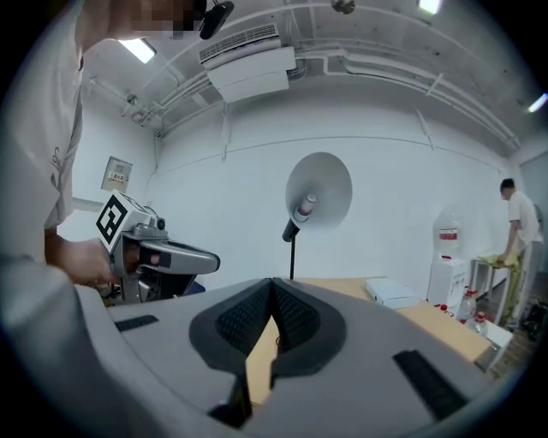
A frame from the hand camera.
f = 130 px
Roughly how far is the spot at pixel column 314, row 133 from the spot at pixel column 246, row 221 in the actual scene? approx. 4.0 ft
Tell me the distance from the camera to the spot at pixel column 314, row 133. approx. 4.0 ft
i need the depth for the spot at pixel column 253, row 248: approx. 4.2 ft
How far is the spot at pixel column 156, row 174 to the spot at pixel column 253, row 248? approx. 8.2 ft
